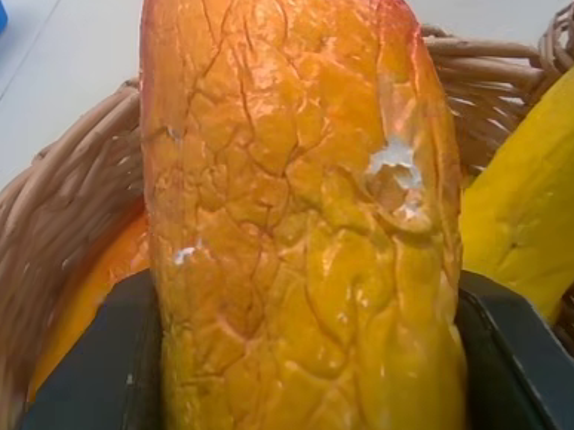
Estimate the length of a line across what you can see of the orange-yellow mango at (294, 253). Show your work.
Actual span ≈ 3.9 cm
Edges: (150, 259), (460, 248)
Span in the image = √((460 − 150)² + (259 − 248)²) = 310 px
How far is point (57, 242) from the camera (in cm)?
17.8
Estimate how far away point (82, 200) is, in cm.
18.1
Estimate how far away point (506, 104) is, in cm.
18.4
